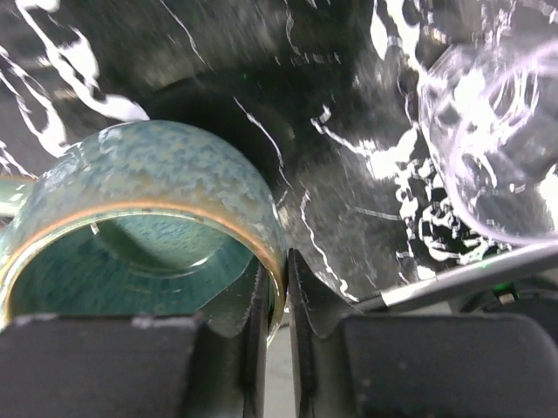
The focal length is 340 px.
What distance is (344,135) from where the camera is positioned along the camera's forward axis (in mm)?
170

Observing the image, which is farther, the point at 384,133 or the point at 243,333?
the point at 384,133

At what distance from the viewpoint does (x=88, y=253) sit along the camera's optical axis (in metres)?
0.15

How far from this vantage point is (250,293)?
9.4cm

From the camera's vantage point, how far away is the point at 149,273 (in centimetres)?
17.5

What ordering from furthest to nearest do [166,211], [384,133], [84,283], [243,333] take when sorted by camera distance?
[384,133], [84,283], [166,211], [243,333]

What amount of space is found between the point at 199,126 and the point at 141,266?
0.08 metres

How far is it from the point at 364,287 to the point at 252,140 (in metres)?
0.12

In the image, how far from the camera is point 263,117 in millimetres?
169

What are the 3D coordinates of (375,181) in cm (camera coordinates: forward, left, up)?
(18.2, -4.9, 1.7)

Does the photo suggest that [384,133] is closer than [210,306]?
No

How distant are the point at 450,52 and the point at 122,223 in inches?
6.63

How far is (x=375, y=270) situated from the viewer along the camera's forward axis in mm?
214

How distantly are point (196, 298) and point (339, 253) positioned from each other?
89mm

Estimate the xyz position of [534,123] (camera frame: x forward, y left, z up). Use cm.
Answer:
(15.8, -11.7, 4.2)

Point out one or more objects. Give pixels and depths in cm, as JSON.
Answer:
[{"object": "teal glazed mug", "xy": [149, 226], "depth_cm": 16.7}]

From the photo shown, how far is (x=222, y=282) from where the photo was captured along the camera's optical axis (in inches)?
6.81

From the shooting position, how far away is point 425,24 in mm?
142
